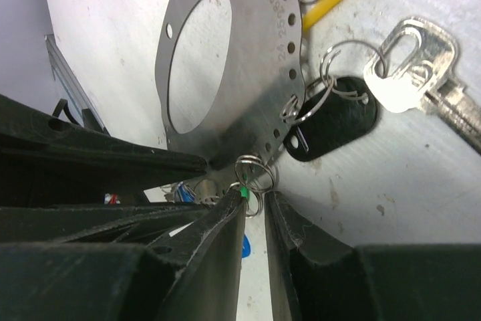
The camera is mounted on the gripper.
Operator: In gripper-forward terms, how far away is the silver plate at x=242, y=128 from the tips? I need it in cm. Answer in JSON.
Robot: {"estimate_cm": 3}
Operator: gripper to the bare silver key: go left or go right? Answer in JSON.
Robot: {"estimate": "right"}
Operator: Follow the gripper's pointing line: does it get within 1 centimeter of the silver plate at x=242, y=128? Answer in JSON.
Robot: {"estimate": false}
Operator: Guess how far the bare silver key is from the lens. I need it in cm. Answer in JSON.
Robot: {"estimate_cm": 8}
